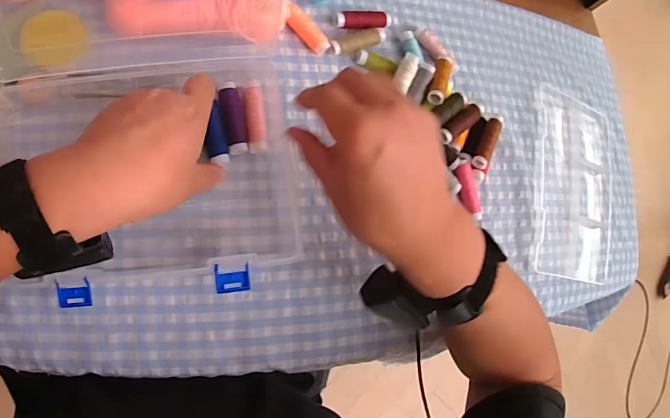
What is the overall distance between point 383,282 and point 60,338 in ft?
0.852

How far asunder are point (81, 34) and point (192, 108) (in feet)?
0.509

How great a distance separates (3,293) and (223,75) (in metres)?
0.267

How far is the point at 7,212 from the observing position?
0.613 ft

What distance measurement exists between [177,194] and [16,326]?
18.7 centimetres

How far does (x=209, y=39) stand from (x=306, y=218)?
0.604 feet

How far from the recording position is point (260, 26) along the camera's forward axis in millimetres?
353

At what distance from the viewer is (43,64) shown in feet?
1.016

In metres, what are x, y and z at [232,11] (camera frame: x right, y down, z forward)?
(-0.079, -0.164, 0.341)

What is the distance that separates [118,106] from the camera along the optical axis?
0.265 meters

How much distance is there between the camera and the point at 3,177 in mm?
200

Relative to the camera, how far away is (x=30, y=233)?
0.640 ft

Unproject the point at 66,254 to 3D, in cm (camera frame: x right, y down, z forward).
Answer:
(-15.1, 2.9, 22.4)

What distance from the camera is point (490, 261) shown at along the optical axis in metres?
0.307

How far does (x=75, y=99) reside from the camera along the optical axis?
1.068ft

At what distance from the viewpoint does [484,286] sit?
303mm

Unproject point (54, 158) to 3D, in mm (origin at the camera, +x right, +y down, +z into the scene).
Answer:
(-153, -26, 212)
